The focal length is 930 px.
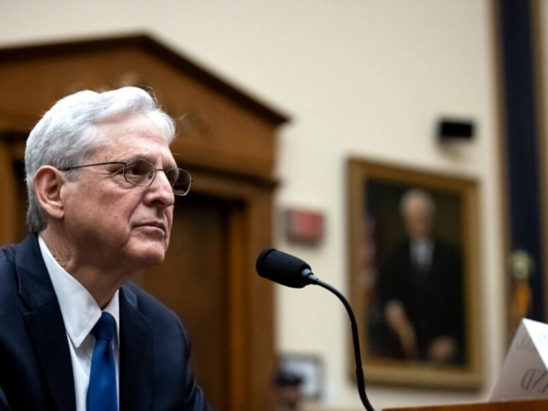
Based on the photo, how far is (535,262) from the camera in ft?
26.8

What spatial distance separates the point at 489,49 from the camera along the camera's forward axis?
833 cm

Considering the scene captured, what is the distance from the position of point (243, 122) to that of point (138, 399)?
4.18 metres

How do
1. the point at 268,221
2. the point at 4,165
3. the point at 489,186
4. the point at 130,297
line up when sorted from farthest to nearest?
1. the point at 489,186
2. the point at 268,221
3. the point at 4,165
4. the point at 130,297

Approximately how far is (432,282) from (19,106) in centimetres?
364

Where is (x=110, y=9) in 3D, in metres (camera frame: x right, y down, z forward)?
(-1.07, -1.29, 6.10)

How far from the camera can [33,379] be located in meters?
2.29

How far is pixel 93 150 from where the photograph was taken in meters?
2.59

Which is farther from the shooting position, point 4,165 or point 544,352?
point 4,165

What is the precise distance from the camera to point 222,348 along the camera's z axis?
649cm

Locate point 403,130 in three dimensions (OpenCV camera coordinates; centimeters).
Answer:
(104, -61, 755)

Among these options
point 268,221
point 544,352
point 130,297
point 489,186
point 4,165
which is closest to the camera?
point 544,352

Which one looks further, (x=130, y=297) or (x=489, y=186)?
(x=489, y=186)

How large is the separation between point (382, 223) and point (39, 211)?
477 centimetres

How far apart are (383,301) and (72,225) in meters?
4.80

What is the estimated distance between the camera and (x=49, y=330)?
239 centimetres

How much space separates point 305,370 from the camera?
6.59 meters

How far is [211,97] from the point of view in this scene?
640 cm

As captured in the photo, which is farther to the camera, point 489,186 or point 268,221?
point 489,186

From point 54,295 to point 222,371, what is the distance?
4087mm

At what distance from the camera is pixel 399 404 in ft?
23.1

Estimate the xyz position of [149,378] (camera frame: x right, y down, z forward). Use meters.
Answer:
(-0.35, 0.48, 2.60)

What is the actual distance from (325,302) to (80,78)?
2.44 m
